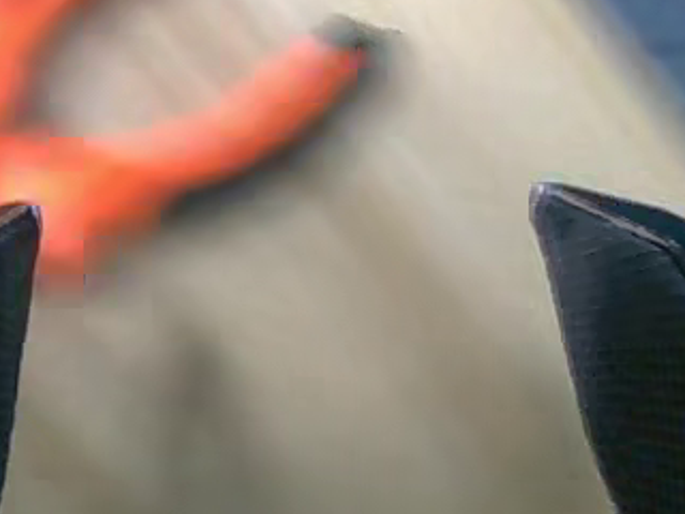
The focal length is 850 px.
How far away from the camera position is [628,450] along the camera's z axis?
8.7cm

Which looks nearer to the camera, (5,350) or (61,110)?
(5,350)

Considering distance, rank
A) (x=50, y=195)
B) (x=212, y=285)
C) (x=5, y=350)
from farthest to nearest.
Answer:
(x=212, y=285)
(x=50, y=195)
(x=5, y=350)

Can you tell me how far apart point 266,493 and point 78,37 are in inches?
3.82

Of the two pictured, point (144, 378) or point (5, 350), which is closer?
point (5, 350)

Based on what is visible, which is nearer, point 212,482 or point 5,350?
point 5,350

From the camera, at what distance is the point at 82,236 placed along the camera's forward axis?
0.148 m

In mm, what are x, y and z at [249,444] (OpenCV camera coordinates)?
(-18, 35, 163)

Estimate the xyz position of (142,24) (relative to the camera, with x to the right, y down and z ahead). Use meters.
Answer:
(-0.042, -0.049, 0.171)

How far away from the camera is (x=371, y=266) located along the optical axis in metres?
0.186

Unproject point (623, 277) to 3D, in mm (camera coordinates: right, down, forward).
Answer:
(27, 2, 88)

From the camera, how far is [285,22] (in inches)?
7.44

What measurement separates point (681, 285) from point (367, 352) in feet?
0.352

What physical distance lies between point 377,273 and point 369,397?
2.6 cm

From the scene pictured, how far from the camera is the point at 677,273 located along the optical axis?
0.258 feet

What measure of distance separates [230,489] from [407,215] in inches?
2.82

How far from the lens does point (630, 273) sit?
0.282ft

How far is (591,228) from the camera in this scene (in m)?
0.094

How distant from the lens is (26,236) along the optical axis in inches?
3.75

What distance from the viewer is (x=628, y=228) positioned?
3.42 inches

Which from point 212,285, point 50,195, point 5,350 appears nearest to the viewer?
point 5,350

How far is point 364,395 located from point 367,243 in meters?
0.032

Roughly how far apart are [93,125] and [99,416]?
55 mm
